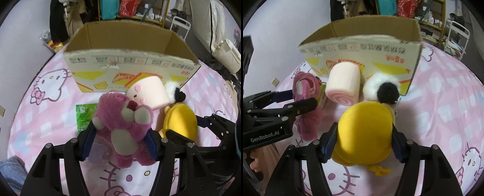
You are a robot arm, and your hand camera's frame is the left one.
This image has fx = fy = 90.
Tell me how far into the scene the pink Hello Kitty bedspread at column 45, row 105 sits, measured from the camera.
About 7.2 inches.
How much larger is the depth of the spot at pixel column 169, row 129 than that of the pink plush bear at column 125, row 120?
About 1.3 inches.
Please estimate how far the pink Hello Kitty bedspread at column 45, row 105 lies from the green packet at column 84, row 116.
About 5.3 inches.
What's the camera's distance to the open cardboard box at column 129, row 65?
About 5.1 inches.
